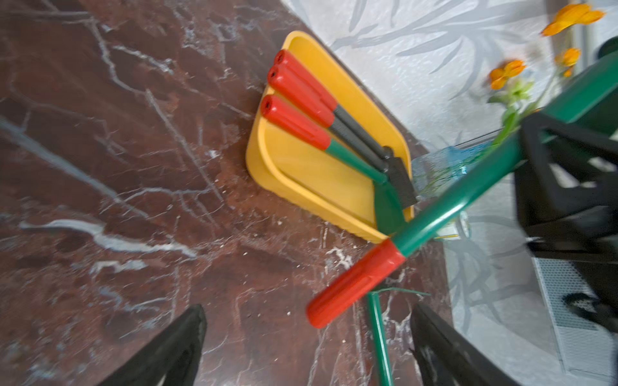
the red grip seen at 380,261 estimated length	11.0 centimeters
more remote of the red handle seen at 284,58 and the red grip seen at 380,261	the red handle
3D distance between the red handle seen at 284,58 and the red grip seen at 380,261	23.6 centimeters
